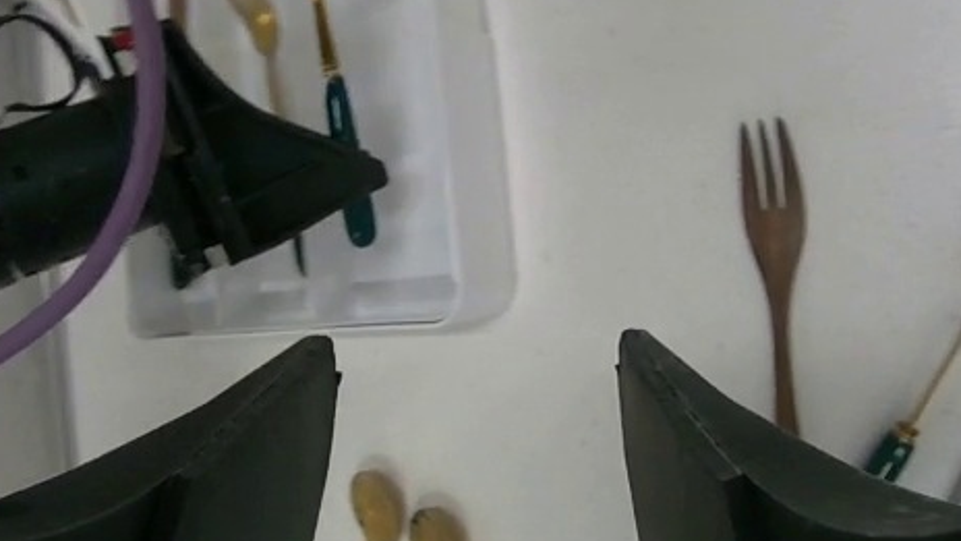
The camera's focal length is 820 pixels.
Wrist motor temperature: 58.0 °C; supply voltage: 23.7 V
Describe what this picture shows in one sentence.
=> A robot gripper's open jaws hover over a white surface with a brown fork on it, next to a pale tray of cutlery that is partly blocked by another black gripper or arm with a purple cable in front.
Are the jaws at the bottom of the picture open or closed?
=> Open.
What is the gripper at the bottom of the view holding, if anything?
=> Nothing.
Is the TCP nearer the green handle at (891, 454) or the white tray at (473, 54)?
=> Closest is the green handle.
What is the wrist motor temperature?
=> 58.0 °C
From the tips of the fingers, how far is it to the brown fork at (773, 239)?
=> 198 millimetres in a straight line.
